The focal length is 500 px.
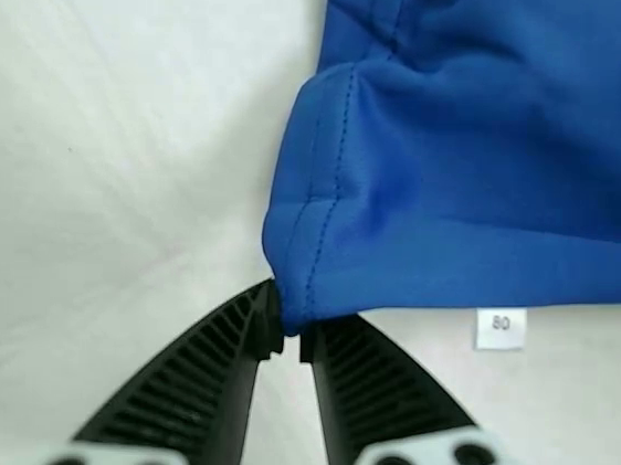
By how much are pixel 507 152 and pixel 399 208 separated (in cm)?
3.7

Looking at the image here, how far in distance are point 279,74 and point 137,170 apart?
2.23 inches

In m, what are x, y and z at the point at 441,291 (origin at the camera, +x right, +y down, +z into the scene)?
(0.041, 0.018, 0.157)

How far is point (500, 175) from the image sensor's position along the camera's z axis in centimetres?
15.7

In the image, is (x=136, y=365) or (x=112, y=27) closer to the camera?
(x=112, y=27)

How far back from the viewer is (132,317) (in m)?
0.185

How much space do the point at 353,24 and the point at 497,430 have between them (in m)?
0.154

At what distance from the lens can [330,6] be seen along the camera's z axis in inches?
5.73

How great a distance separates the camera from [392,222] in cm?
15.4

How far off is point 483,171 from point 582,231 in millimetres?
39

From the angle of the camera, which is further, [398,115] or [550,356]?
[550,356]

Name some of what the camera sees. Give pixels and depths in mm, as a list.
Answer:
- blue shirt (480, 148): 154 mm
- small white tag (498, 328): 175 mm

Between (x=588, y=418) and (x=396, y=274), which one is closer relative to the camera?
(x=396, y=274)

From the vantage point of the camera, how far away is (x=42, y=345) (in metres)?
0.191

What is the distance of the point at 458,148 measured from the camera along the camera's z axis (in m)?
0.154

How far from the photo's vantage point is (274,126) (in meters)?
0.157

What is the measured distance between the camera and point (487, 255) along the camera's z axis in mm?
160

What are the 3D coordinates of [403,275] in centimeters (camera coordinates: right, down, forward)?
(2.8, 1.3, 15.2)
